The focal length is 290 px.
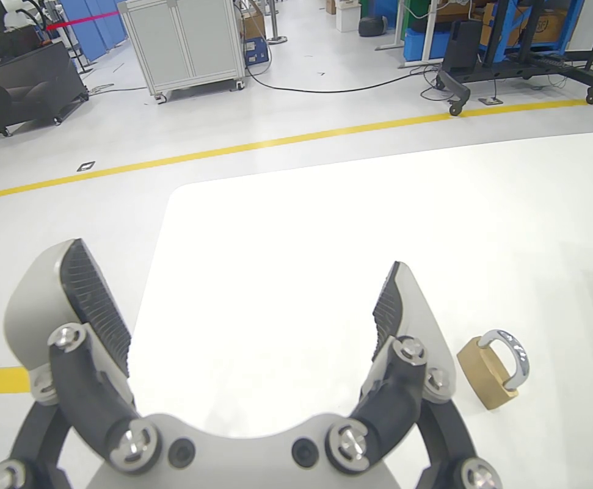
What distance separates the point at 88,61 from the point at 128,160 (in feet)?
13.861

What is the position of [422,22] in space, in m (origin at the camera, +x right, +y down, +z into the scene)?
(1.126, -1.985, 2.717)

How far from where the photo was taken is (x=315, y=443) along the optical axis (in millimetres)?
64

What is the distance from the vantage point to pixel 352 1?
3.843 meters

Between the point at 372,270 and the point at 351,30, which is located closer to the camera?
the point at 372,270

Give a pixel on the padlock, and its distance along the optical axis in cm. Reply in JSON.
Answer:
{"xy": [496, 370], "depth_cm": 22.0}

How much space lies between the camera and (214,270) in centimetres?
33.3

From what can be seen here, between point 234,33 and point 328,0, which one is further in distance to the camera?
point 328,0

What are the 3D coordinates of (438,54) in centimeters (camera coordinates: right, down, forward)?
(123.2, -164.6, 267.3)

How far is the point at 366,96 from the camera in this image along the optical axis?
7.705 ft

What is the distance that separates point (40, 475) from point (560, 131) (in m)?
2.451

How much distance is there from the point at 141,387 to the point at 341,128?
6.703 feet

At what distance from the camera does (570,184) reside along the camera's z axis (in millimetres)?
402

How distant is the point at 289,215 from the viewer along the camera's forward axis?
15.47 inches

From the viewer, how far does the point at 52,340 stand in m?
0.068

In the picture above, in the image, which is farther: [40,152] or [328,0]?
[328,0]

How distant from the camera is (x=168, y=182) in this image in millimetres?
1728

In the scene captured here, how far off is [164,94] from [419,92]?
238.3 centimetres
